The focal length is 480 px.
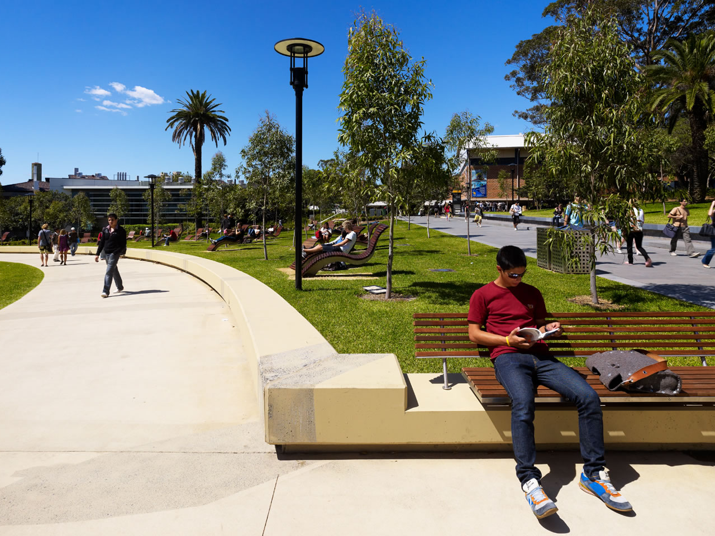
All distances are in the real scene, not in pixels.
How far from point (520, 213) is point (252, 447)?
30081mm

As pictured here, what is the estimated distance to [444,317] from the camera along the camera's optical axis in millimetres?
4010

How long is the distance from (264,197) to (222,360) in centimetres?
1433

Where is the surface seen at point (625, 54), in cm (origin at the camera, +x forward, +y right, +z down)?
(748, 417, -332)

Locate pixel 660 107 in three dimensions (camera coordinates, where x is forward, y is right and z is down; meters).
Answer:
(30.88, 19.47, -10.32)

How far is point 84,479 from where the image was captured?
305 cm

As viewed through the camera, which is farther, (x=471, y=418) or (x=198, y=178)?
(x=198, y=178)

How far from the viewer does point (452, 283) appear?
10.2m

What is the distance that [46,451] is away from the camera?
11.2ft

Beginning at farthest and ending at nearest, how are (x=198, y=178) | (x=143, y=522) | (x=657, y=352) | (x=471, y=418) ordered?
(x=198, y=178) > (x=657, y=352) > (x=471, y=418) > (x=143, y=522)

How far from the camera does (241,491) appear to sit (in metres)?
2.93

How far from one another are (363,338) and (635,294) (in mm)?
5588

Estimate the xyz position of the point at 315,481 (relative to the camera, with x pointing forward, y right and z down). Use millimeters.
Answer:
(3042, -270, 1365)

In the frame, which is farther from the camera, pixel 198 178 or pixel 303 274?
pixel 198 178

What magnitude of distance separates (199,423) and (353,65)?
6572 mm

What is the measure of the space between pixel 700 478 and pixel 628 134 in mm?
5539

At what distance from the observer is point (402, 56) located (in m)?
8.22

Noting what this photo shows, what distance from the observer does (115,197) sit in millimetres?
69415

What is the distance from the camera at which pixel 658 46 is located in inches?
1367

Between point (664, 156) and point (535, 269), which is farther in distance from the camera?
point (535, 269)

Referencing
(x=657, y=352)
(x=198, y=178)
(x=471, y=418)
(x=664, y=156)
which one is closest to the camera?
(x=471, y=418)

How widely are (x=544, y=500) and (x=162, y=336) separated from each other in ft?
18.4

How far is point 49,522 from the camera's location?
2.60 metres
